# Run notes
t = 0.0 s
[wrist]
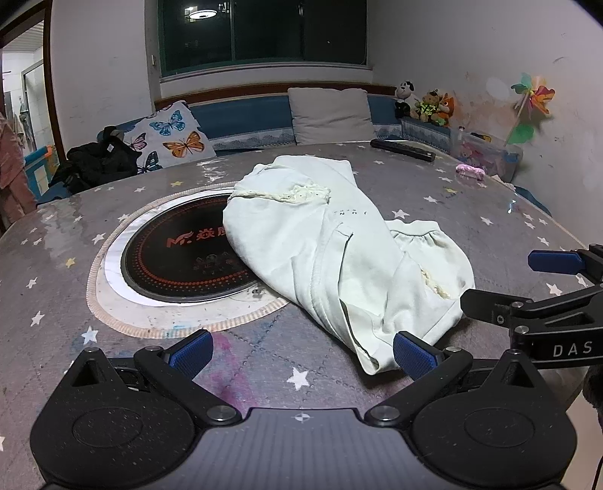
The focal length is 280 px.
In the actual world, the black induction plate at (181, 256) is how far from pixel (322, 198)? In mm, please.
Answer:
184 millimeters.
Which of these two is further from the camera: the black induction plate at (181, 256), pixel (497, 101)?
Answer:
Pixel (497, 101).
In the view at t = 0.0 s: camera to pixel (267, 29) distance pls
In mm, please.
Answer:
1932 millimeters.
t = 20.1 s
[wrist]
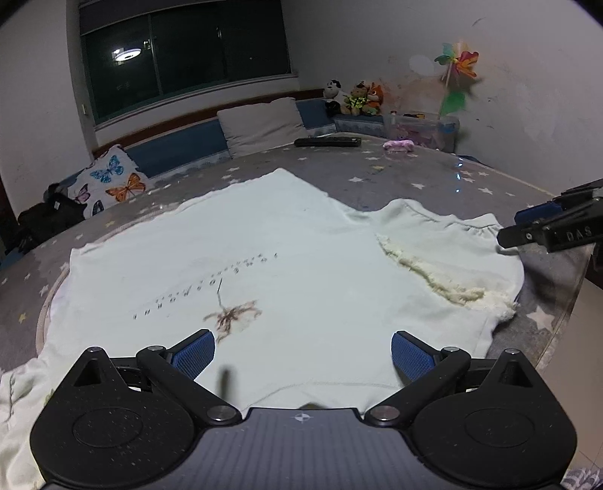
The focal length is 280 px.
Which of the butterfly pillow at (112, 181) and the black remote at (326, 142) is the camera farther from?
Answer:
The butterfly pillow.
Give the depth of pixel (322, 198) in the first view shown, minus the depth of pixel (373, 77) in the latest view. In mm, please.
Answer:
-1358 millimeters.
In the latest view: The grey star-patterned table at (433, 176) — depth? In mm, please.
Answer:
392 millimeters.
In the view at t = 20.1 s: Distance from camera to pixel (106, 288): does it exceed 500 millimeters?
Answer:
No.
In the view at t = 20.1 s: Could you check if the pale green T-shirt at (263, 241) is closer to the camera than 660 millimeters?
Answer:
Yes.
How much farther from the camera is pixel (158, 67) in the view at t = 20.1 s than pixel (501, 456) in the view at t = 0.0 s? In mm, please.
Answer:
1809 millimeters.
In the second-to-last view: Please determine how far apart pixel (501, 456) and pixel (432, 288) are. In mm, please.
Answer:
183 millimeters.
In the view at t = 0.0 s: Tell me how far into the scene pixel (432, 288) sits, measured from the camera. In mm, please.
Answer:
207 millimeters.
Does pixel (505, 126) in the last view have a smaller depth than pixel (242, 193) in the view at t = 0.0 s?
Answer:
No.
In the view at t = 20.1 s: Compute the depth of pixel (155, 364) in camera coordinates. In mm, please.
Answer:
79 millimeters.
